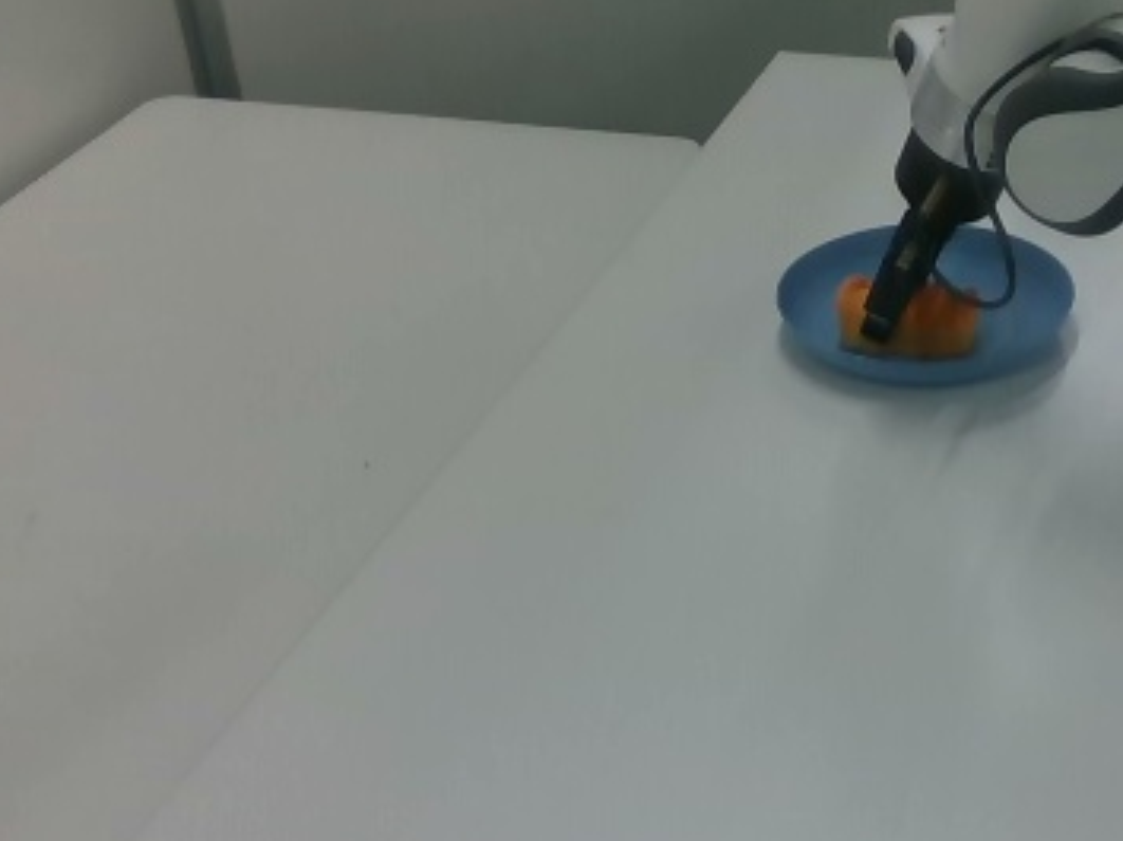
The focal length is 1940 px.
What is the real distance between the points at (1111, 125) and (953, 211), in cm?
22.4
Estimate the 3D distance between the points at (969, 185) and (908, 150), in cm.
4.9
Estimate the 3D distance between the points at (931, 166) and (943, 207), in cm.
3.3
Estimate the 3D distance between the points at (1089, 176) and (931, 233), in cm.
22.3
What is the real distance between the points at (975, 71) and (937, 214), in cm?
12.0
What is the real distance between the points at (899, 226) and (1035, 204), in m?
0.219
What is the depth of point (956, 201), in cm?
130.2
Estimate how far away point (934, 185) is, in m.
1.297
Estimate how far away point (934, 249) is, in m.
1.353
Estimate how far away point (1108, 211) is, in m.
1.128
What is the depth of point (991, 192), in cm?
130.1
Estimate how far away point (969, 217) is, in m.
1.315
